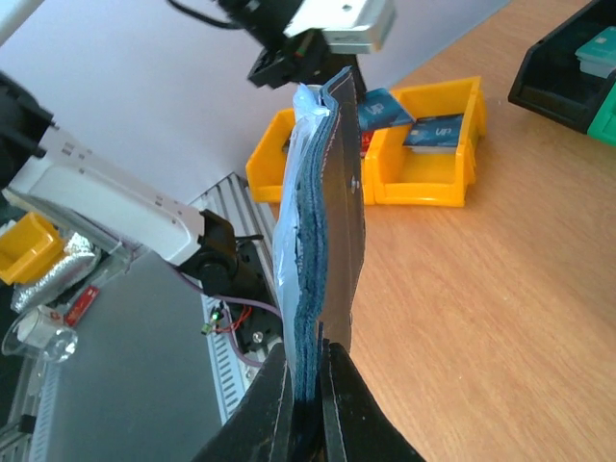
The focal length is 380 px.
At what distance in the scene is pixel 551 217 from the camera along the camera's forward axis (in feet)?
1.401

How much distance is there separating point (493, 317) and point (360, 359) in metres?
0.154

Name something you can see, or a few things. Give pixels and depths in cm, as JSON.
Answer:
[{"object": "card holder", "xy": [322, 232], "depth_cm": 8.2}]

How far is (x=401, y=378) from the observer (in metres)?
0.408

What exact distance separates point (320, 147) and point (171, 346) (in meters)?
0.599

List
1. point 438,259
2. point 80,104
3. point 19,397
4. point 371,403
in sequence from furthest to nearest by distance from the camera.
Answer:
1. point 19,397
2. point 80,104
3. point 438,259
4. point 371,403

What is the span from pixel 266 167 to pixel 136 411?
44.0cm

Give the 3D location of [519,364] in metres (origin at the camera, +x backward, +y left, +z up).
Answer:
(-0.362, -0.207, -0.131)

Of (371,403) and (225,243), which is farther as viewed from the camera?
(225,243)

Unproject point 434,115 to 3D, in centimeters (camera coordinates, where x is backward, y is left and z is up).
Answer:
(-57.1, -19.6, 17.0)

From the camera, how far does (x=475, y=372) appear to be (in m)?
0.376

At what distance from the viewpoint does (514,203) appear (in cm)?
45.9

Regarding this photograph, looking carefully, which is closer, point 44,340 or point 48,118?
point 48,118

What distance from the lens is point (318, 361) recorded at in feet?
0.260

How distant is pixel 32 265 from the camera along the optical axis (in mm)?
783

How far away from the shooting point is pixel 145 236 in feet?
1.401

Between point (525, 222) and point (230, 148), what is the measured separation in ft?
1.809

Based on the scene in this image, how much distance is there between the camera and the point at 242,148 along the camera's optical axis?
0.782 m
